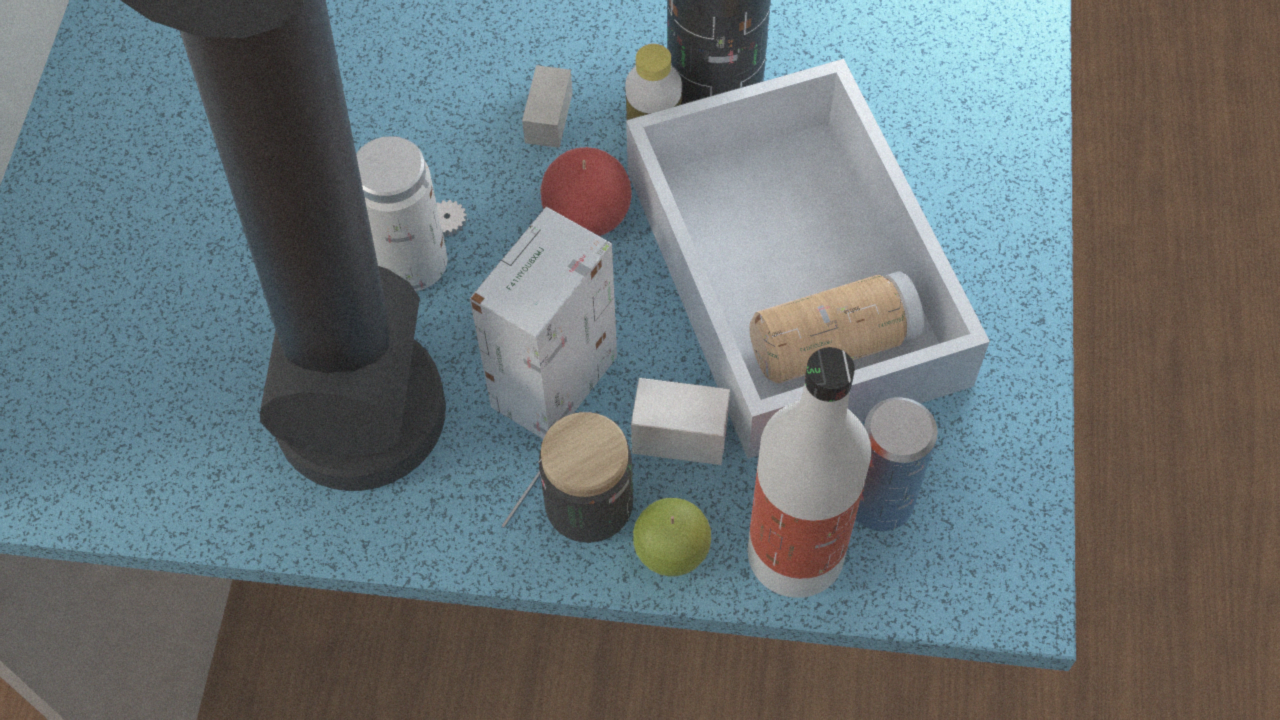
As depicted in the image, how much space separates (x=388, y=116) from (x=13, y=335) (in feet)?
1.24

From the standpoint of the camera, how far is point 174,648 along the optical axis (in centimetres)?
206.1

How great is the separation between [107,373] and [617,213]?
447 millimetres

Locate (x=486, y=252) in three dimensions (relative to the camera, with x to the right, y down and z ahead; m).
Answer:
(-0.133, -0.093, 1.430)

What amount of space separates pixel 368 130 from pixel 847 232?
1.452 ft

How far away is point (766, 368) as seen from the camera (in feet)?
4.39

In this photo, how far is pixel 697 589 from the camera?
1.28 m

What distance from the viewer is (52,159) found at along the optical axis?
1.48 m

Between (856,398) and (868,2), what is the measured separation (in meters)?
0.45

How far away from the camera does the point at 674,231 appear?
1.35 m

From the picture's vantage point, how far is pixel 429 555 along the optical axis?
129.3 cm

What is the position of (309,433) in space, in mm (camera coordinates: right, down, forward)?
(-252, 56, 1256)

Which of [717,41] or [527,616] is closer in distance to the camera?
[717,41]

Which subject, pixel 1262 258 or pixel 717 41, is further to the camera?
pixel 1262 258

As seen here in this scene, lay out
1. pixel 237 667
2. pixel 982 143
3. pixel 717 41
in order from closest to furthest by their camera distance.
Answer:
pixel 717 41 → pixel 982 143 → pixel 237 667

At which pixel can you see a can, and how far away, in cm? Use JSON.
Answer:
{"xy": [895, 462], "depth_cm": 118.6}

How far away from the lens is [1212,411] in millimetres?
2382

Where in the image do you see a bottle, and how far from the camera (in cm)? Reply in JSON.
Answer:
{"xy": [809, 482], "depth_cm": 110.2}

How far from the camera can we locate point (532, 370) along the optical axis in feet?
4.07
